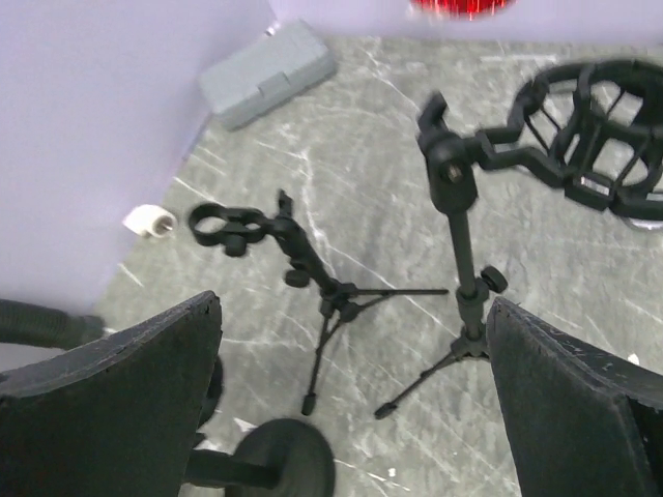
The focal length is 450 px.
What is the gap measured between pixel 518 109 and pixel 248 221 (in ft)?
0.691

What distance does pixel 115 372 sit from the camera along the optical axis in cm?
9.1

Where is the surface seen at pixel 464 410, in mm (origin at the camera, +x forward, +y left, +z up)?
(411, -126, -153)

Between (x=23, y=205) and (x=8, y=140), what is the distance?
73mm

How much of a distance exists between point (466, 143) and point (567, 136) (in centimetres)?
4.8

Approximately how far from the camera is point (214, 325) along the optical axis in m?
0.145

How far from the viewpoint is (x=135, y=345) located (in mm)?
101

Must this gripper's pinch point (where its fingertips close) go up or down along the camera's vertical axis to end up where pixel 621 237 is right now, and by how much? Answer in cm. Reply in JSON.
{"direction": "up", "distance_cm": 3.0}

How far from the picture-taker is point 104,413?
8.8cm

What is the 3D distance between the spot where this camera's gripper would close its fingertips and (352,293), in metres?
0.292

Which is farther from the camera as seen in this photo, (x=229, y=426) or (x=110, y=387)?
(x=229, y=426)

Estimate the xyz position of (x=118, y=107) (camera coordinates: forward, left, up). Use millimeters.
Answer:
(617, 280, 187)

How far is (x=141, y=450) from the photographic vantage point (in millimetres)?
101

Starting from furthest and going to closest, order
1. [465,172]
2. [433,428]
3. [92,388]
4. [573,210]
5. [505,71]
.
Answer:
[505,71]
[573,210]
[433,428]
[465,172]
[92,388]

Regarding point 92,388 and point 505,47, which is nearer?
point 92,388

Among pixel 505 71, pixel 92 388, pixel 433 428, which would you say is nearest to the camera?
pixel 92 388

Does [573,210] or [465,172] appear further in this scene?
[573,210]

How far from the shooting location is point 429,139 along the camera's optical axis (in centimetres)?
18.3

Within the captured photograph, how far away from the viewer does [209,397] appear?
12.70 inches

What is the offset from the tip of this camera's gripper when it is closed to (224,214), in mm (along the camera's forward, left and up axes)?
(197, 88, 44)

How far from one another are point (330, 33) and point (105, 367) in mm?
819

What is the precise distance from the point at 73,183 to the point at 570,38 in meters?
0.691

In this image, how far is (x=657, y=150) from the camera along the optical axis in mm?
172

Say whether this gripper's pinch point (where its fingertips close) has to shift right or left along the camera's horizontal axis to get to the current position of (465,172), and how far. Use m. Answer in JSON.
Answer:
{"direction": "right", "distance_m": 0.048}

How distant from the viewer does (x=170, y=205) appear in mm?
674

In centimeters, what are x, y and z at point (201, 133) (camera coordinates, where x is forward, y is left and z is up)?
(73.5, 20.5, 18.4)
